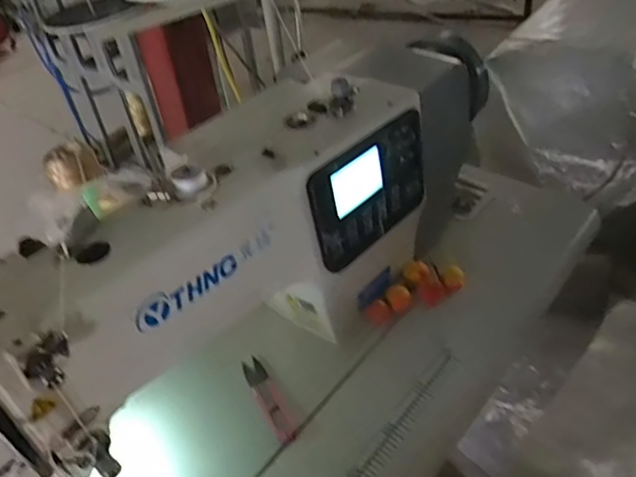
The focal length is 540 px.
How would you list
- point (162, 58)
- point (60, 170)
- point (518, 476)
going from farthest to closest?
point (60, 170), point (162, 58), point (518, 476)

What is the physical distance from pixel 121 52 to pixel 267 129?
1.320 metres

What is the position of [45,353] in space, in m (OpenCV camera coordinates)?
(-0.153, 0.065, 0.302)

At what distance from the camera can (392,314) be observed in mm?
552

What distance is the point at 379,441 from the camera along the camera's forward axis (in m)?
0.468

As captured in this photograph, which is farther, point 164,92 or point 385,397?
point 164,92

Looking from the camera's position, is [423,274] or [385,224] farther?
[423,274]

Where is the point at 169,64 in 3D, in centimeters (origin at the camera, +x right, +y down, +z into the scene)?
(-29.3, -34.3, 105.8)

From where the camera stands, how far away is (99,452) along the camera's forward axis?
349 mm

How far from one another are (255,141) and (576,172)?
121.9 centimetres

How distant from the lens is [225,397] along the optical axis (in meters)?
0.500

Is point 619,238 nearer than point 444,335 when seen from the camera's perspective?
No

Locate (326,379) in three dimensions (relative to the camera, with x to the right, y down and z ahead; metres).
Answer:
(0.008, 0.135, 0.516)

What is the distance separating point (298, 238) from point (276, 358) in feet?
0.558

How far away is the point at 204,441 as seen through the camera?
48.1cm

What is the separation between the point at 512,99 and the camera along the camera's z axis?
5.257ft

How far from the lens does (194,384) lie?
0.500 meters

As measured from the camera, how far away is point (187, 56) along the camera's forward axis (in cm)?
106.5

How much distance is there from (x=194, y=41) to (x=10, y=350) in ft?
2.928

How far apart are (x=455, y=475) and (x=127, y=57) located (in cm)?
138.6

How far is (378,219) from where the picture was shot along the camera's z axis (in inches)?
19.44

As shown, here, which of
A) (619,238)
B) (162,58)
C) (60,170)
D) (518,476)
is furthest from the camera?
(60,170)

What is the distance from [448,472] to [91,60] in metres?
1.592
